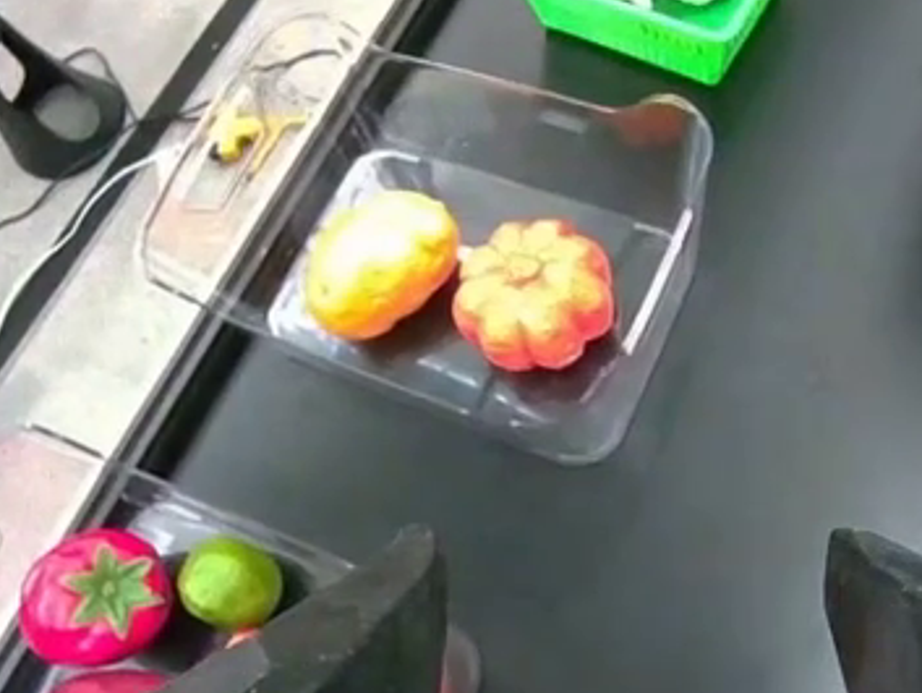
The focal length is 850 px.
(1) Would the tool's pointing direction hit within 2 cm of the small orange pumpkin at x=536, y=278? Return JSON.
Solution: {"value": false}
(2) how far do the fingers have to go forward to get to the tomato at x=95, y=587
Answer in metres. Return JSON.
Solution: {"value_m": 0.259}
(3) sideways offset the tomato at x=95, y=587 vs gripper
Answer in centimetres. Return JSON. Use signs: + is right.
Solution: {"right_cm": -23.9}
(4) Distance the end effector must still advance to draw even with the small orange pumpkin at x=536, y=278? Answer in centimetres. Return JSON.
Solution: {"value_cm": 31.9}
